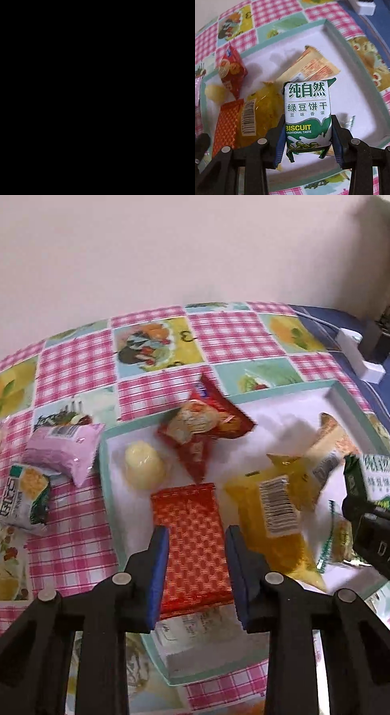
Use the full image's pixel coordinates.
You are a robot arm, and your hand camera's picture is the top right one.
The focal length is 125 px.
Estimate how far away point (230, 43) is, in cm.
25.5
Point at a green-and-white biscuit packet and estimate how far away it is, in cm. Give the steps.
Location: (308, 116)
Opposite edges: (285, 121), (331, 119)
Apparent span = sqrt((331 - 285)^2 + (121 - 119)^2) = 46 px
True span: about 3.9 cm
Distance from the camera = focal length * true span / apparent span = 125 * 3.9 / 46 = 10.6 cm
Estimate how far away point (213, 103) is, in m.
0.203
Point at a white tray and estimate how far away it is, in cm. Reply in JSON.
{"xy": [369, 104], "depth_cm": 17.4}
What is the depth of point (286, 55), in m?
0.221
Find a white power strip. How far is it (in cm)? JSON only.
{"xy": [365, 8], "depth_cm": 22.8}
